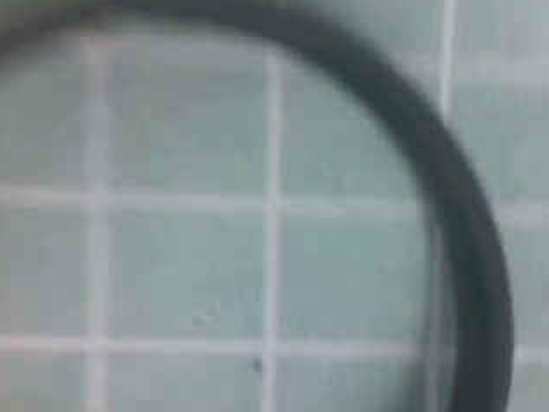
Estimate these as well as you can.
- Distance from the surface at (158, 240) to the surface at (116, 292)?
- They're about 22 mm apart.
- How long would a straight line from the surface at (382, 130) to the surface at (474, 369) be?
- 88 mm
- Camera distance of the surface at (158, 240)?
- Estimated at 357 mm.
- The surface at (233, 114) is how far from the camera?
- Close to 362 mm.
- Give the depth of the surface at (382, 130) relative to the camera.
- 364 mm or so.
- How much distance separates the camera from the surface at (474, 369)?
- Approximately 354 mm.
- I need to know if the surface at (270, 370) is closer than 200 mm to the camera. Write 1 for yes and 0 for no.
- 0
